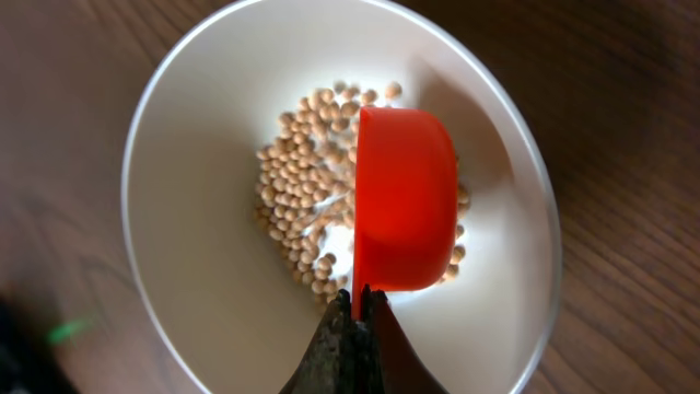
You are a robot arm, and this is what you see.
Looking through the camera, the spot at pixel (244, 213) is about one hundred ninety-six millimetres away.
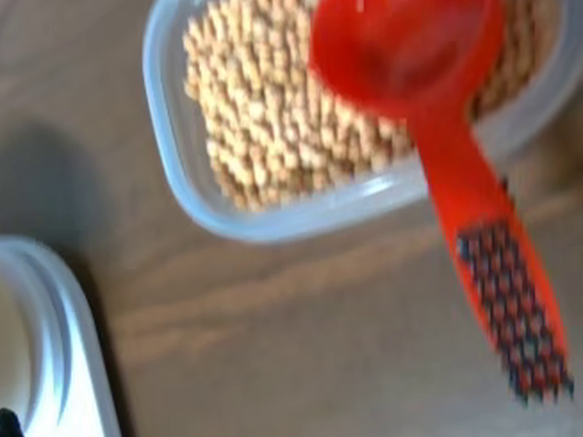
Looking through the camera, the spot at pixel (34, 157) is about three hundred ninety-two millimetres away.
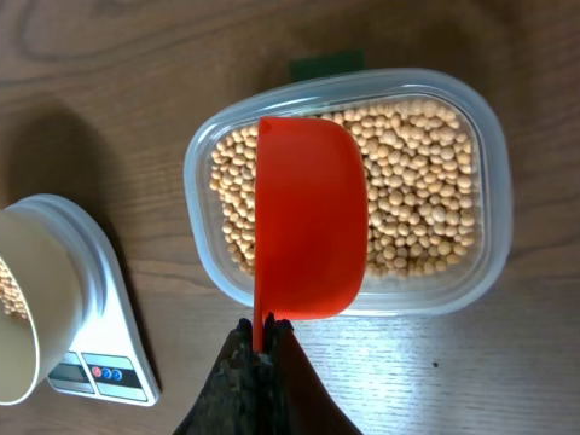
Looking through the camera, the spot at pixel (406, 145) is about two hundred one millimetres away.
